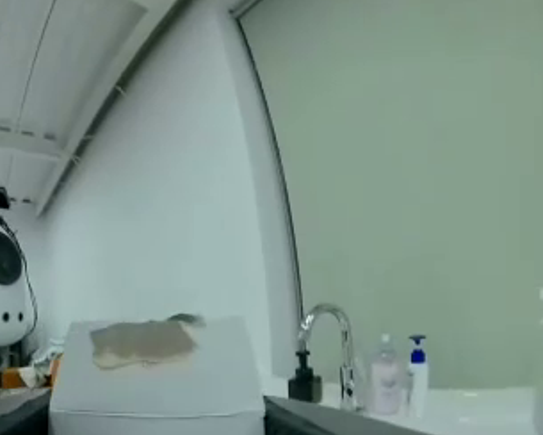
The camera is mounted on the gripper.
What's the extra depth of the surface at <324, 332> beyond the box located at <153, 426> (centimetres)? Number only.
85.4

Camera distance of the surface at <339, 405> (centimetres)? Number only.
60.7

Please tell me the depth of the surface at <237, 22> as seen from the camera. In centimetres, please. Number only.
143.8

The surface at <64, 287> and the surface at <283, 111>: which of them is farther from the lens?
surface at <64, 287>

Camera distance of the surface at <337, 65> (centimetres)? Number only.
106.6

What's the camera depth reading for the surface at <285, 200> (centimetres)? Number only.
111.2

